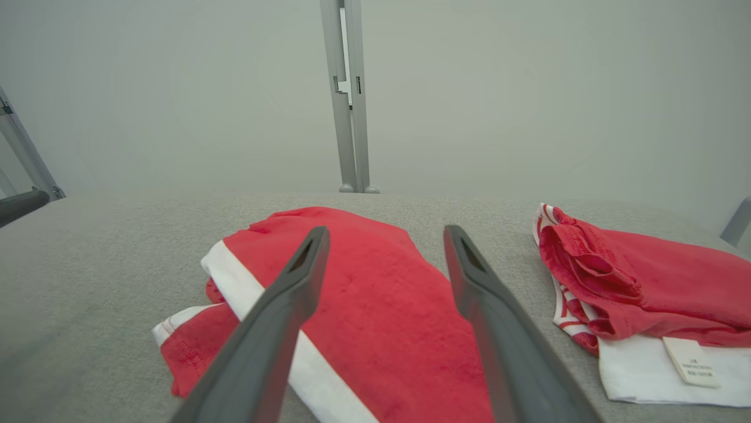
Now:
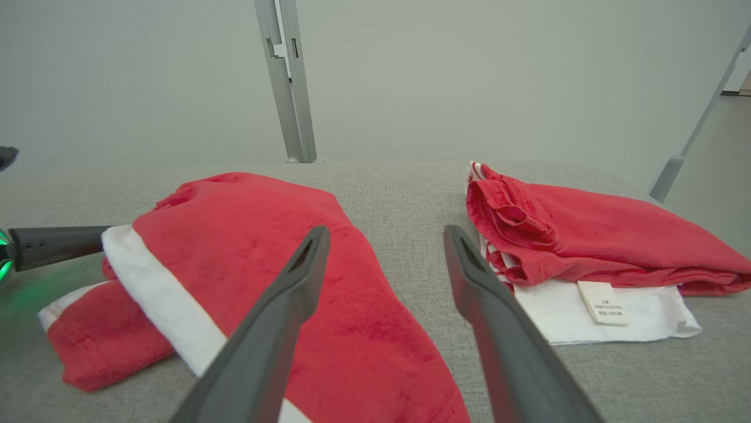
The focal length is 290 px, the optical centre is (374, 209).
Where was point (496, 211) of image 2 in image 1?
[575, 259]
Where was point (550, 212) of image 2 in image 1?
[631, 262]
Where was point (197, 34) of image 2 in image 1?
[271, 72]
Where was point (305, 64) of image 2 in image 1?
[366, 98]
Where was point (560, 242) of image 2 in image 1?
[645, 296]
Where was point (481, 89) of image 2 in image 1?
[538, 123]
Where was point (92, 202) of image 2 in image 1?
[183, 223]
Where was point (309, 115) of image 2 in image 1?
[365, 145]
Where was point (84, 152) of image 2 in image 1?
[162, 171]
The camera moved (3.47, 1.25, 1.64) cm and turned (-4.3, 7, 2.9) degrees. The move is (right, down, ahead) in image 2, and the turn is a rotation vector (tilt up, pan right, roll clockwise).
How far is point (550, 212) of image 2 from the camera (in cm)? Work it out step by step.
Match in image 1: (631, 262)
Lens distortion: too large to triangulate
Depth by eye ≈ 23.7 cm
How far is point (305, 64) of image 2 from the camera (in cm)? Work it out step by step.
Match in image 1: (366, 98)
Lens distortion: small
Without the rotation = (366, 98) rotated by (4.3, -7, -2.9) degrees = (323, 72)
Disparity in x = 323 - 305 = 18 px
Pixels from centre = 323 - 374 = -51 px
Depth = (focal length * move right - pixels from centre * move ahead) / disparity = (290 * 3.47 - (-51) * 1.64) / 18 = (1006.3 - (-83.64)) / 18 = 1089.94 / 18 = 60.6 cm
